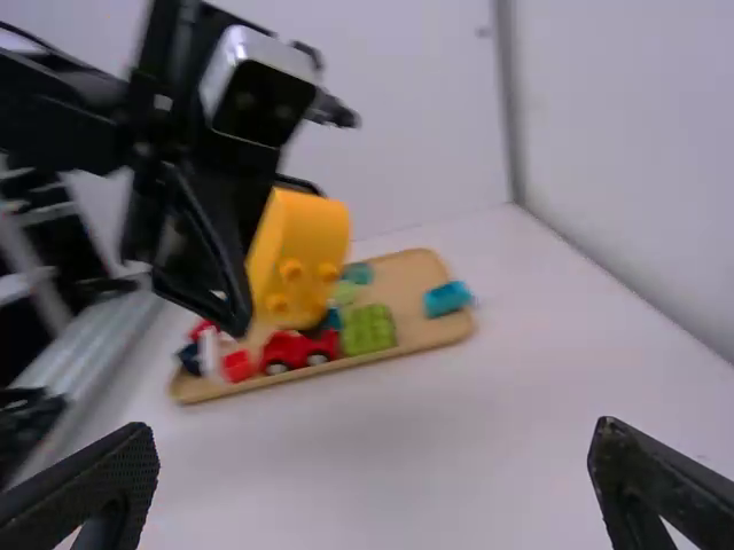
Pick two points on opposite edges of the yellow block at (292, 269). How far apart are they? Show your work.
True size ≈ 5.3 cm
Edge pixels: (274, 324), (316, 196)
Apparent size = √((316 - 274)² + (324 - 196)²) = 135 px
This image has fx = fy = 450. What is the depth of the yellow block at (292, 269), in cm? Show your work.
Distance from the camera = focal length · true size / apparent size = 450 · 5.3 / 135 = 17.7 cm
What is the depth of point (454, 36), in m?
0.741
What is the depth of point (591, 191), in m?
0.620
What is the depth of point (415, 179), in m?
0.839
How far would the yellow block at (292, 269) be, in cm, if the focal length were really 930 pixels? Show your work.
Distance from the camera = focal length · true size / apparent size = 930 · 5.3 / 135 = 36.5 cm
